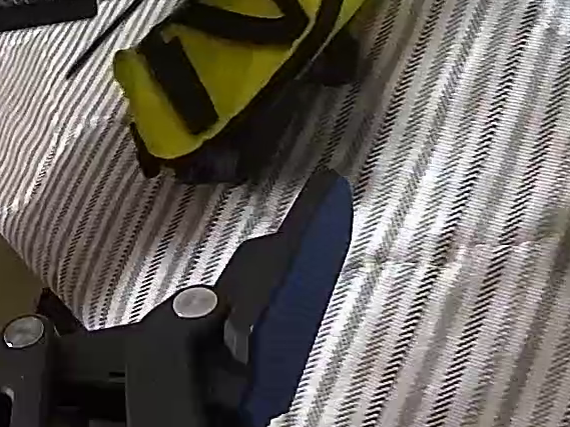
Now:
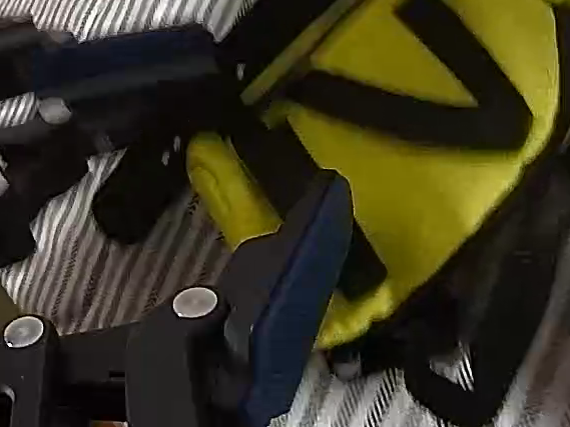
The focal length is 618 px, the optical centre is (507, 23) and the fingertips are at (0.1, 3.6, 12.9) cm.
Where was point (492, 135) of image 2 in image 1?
[285, 34]
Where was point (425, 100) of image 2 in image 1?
[254, 17]
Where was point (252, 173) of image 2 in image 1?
[154, 74]
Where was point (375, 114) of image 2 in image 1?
[228, 29]
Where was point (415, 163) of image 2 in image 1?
[244, 55]
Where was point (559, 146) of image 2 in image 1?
[323, 40]
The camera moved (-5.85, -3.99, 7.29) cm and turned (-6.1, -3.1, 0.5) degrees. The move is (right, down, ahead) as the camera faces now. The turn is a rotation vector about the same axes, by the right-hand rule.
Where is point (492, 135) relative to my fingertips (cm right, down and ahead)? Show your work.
Same point in image 1: (285, 34)
Lens distortion: too large to triangulate
Depth ≈ 12.5 cm
Right of the camera = (x - centre x) · depth / focal length = (492 - 507) · 12.5 / 618 = -0.3 cm
Down from the camera = (y - centre y) · depth / focal length = (135 - 23) · 12.5 / 618 = 2.3 cm
From the fingertips = (right, down, depth) - fingertips = (-0.3, 2.3, 12.5) - (0.1, 3.6, 12.9) = (-0.4, -1.3, -0.4) cm
If I closed now, would that point be between the fingertips? maybe
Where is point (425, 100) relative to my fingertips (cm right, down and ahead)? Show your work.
Same point in image 1: (254, 17)
Lens distortion: noticeable, but triangulation still works here
Without the rotation = (254, 17) rotated by (6.1, 3.1, -0.5) degrees = (290, -46)
Shift in y = -46 - 100 = -146 px
Pixels from centre = -46 - 23 = -69 px
Depth = (focal length · move down - pixels from centre · move ahead) / shift = (618 · (-3.99) - (-69) · 7.29) / (-146) = (-2465.82 - (-503.01)) / (-146) = -1962.81 / (-146) = 13.4 cm
Right of the camera = (x - centre x) · depth / focal length = (425 - 507) · 13.4 / 618 = -1.8 cm
Down from the camera = (y - centre y) · depth / focal length = (100 - 23) · 13.4 / 618 = 1.7 cm
From the fingertips = (right, down, depth) - fingertips = (-1.8, 1.7, 13.4) - (0.1, 3.6, 12.9) = (-1.9, -1.9, 0.5) cm
If I closed now, would that point be between the fingertips? maybe
